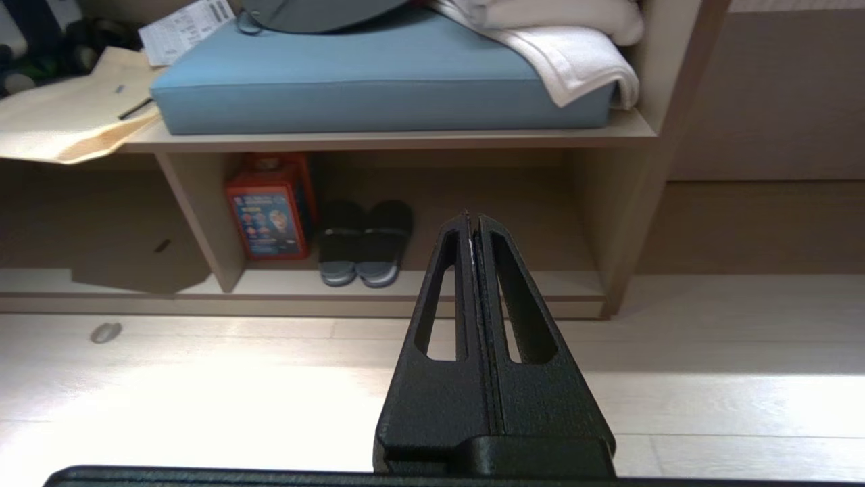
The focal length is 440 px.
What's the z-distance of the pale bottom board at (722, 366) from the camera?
The pale bottom board at (722, 366) has a depth from the camera of 84.4 centimetres.
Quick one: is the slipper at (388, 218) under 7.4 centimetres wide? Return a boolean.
false
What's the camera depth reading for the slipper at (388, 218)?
The camera is separated from the slipper at (388, 218) by 104.8 centimetres.
